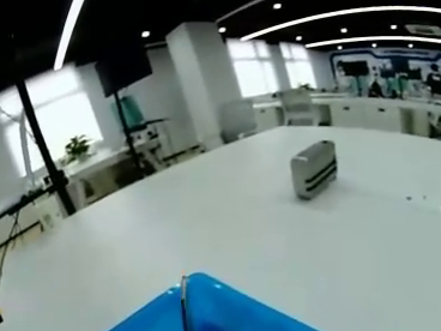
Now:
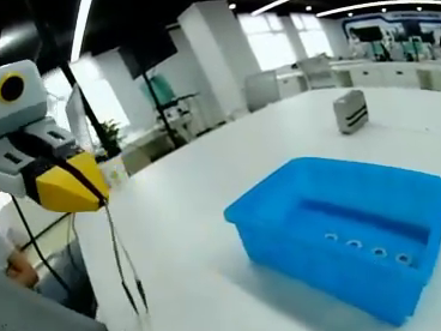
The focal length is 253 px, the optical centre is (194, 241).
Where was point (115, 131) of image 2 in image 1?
[85, 147]
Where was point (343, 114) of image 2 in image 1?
[302, 175]
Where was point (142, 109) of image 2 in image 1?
[111, 128]
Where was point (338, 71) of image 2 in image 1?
[318, 104]
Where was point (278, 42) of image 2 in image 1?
[263, 70]
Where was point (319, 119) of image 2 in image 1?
[278, 171]
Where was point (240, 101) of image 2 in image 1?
[214, 127]
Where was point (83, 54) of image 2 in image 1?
[66, 63]
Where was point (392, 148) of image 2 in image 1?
[359, 231]
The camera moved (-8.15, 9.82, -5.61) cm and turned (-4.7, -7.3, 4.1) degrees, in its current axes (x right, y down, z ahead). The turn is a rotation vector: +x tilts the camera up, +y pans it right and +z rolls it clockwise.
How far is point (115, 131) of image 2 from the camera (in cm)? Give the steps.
Same point in image 1: (85, 147)
Lens distortion: too large to triangulate
Estimated depth ≈ 293.7 cm
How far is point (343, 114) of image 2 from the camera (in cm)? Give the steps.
Same point in image 1: (302, 175)
Lens distortion: too large to triangulate
Estimated depth ≈ 36.2 cm
